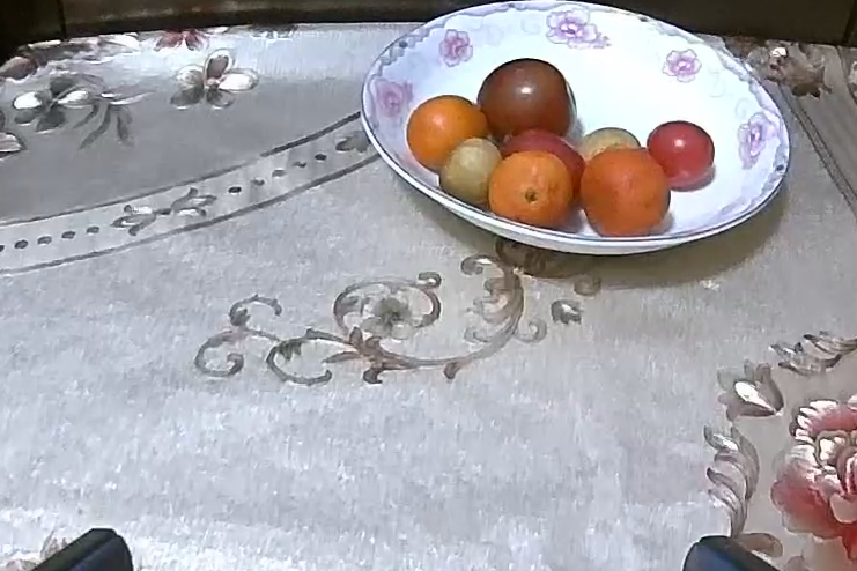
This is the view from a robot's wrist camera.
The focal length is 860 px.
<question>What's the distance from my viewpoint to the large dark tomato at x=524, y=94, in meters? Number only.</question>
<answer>0.338</answer>
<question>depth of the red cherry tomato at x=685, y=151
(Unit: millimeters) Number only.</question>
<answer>335</answer>
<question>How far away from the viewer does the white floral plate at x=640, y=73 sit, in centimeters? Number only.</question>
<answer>39.5</answer>
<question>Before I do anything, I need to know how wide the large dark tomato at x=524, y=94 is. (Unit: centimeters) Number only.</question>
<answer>3.8</answer>
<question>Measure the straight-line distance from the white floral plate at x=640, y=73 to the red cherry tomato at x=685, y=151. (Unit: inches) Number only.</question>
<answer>3.2</answer>
